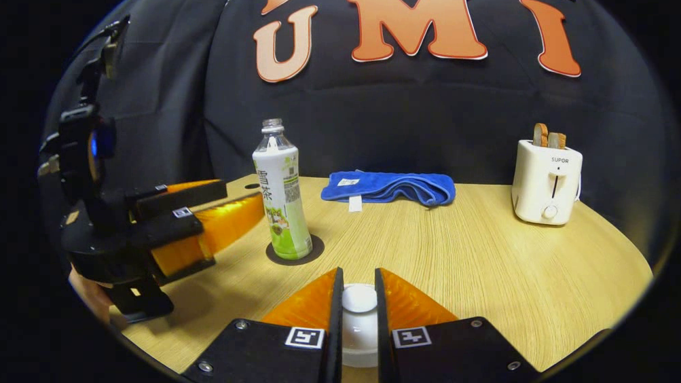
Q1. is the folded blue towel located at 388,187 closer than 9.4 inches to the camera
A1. No.

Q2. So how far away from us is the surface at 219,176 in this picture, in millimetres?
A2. 930 millimetres.

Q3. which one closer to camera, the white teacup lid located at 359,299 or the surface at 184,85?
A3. The white teacup lid located at 359,299.

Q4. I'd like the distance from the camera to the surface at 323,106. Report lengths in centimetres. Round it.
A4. 61 centimetres.

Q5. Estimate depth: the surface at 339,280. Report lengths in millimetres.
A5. 132 millimetres.

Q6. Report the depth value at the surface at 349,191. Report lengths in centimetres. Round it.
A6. 54 centimetres.

